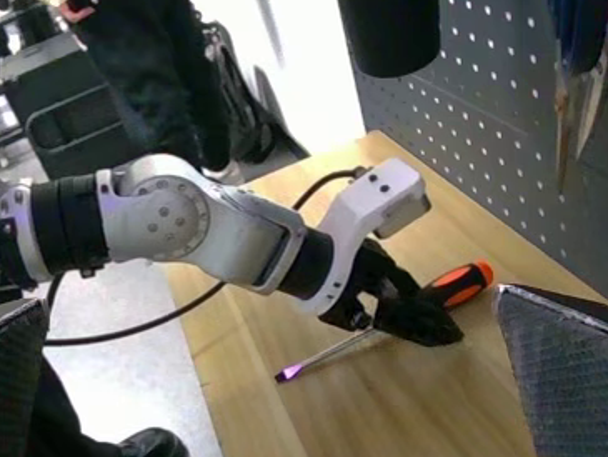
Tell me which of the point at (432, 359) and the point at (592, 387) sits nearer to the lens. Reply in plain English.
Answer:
Checking the point at (432, 359) against the point at (592, 387), the one with less depth is the point at (592, 387).
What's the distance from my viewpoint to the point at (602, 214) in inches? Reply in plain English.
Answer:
The point at (602, 214) is at a depth of 18.1 inches.
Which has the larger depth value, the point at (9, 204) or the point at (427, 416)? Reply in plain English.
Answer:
In terms of distance to the camera, between the point at (9, 204) and the point at (427, 416) the larger belongs to the point at (427, 416).
